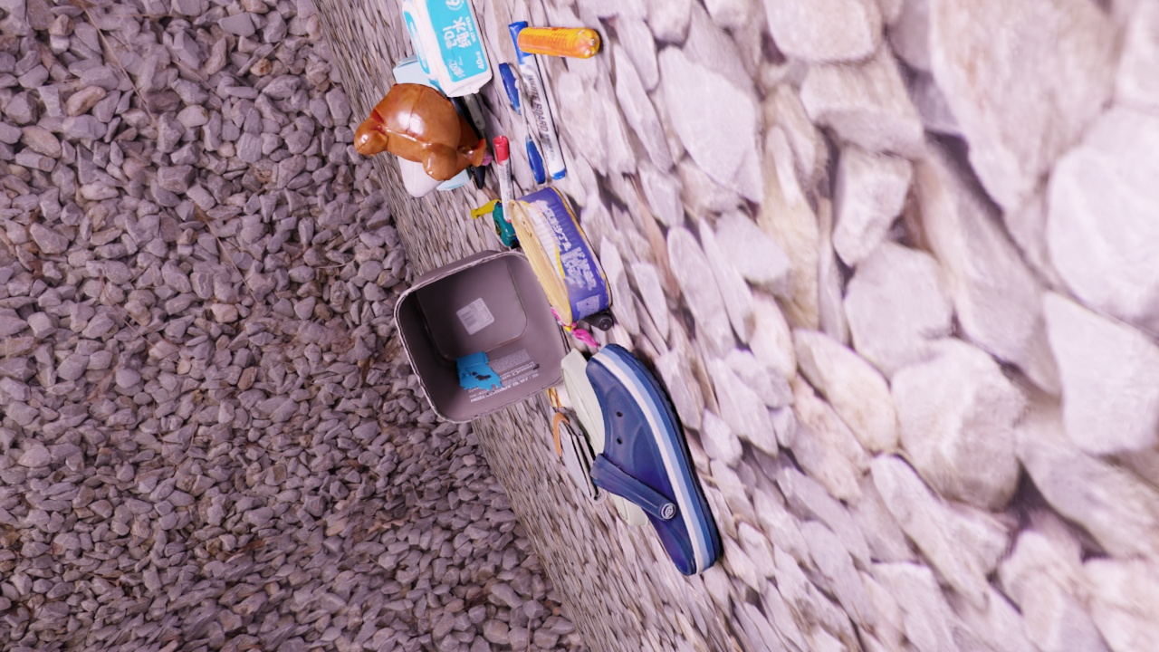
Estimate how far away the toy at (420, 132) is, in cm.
97.1
